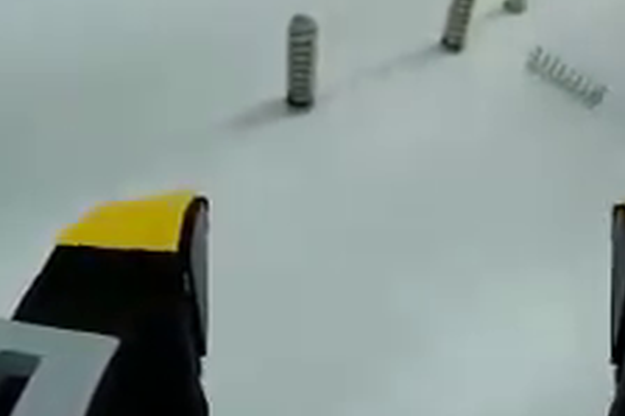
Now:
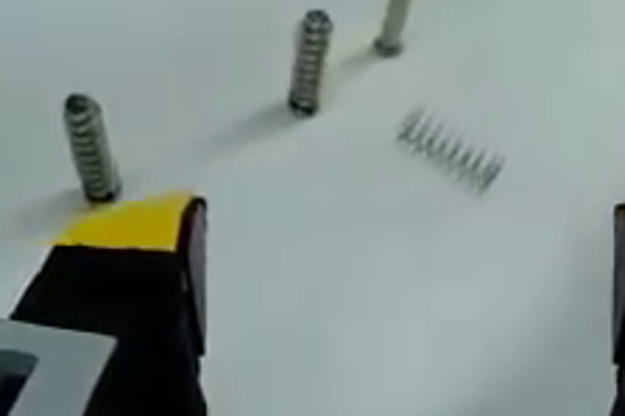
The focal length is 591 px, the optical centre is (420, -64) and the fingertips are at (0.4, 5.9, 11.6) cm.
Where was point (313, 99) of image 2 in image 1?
[461, 37]
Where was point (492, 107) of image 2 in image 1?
[597, 50]
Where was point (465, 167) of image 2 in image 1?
[576, 92]
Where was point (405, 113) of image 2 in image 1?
[530, 50]
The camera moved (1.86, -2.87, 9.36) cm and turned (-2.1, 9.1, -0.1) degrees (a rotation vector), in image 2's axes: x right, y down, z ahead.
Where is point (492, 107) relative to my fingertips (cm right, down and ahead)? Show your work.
In image 1: (597, 50)
Lens distortion: small
Corrected for the turn = (597, 50) rotated by (2.1, -9.1, 0.1) degrees = (498, 24)
Disparity in y = 24 − 107 = -83 px
Pixels from centre = 24 − (-64) = 88 px
Depth = (focal length × move down − pixels from centre × move ahead) / disparity = (591 × (-2.87) − 88 × 9.36) / (-83) = (-1696.17 − 823.68) / (-83) = -2519.85 / (-83) = 30.4 cm
Right of the camera ≈ 3.8 cm
Down from the camera ≈ 9.1 cm
From the fingertips = (right, down, depth) − fingertips = (3.8, 9.1, 30.4) − (0.4, 5.9, 11.6) = (3.4, 3.2, 18.8) cm
Between the fingers? no
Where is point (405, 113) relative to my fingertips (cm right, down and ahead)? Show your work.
In image 1: (530, 50)
Lens distortion: small
Corrected for the turn = (530, 50) rotated by (2.1, -9.1, 0.1) degrees = (434, 26)
Disparity in y = 26 − 113 = -87 px
Pixels from centre = 26 − (-64) = 90 px
Depth = (focal length × move down − pixels from centre × move ahead) / disparity = (591 × (-2.87) − 90 × 9.36) / (-87) = (-1696.17 − 842.4) / (-87) = -2538.57 / (-87) = 29.2 cm
Right of the camera ≈ -0.7 cm
Down from the camera ≈ 9.0 cm
From the fingertips = (right, down, depth) − fingertips = (-0.7, 9.0, 29.2) − (0.4, 5.9, 11.6) = (-1.1, 3.1, 17.6) cm
Between the fingers? no
